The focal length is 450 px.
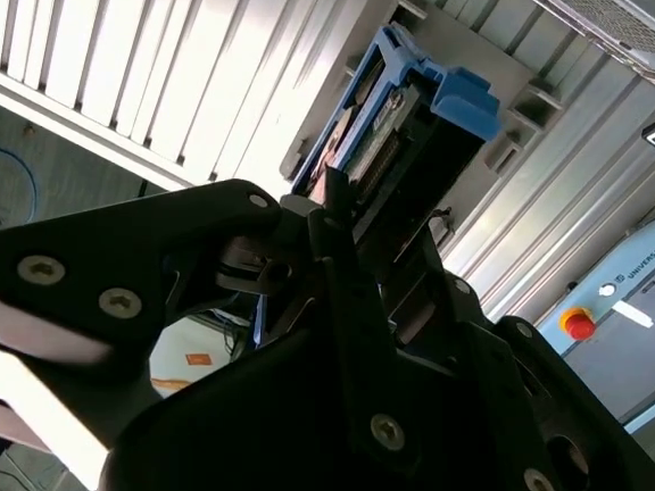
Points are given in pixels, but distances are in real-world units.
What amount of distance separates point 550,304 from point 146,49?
538 mm

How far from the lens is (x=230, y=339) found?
1.505 m

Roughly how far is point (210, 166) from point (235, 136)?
47mm

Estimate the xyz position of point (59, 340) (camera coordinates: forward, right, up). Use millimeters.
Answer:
(65, -39, -14)

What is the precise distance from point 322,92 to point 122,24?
20.4 centimetres

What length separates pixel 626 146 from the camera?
0.448m

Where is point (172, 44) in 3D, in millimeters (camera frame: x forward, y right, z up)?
(441, -152, 197)

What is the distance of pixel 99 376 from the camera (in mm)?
69

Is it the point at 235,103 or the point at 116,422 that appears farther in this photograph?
the point at 235,103

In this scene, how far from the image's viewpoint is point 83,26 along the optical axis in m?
0.440

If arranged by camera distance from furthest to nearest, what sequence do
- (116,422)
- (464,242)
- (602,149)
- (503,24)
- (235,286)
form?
1. (464,242)
2. (602,149)
3. (503,24)
4. (235,286)
5. (116,422)

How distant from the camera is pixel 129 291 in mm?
73

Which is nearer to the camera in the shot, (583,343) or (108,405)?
(108,405)

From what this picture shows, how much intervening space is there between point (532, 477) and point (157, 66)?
1.595 feet

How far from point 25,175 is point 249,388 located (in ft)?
5.553

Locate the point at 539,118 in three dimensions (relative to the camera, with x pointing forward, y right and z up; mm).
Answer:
(411, 195, 117)

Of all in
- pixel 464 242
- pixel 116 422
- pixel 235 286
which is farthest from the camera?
pixel 464 242

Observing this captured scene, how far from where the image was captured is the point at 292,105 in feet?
1.511

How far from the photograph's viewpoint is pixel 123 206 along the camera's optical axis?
9.0 centimetres

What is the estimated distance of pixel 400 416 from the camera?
0.069 metres

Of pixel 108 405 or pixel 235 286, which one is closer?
pixel 108 405

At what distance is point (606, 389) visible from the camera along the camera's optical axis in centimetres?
56.7

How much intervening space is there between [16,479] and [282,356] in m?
2.772
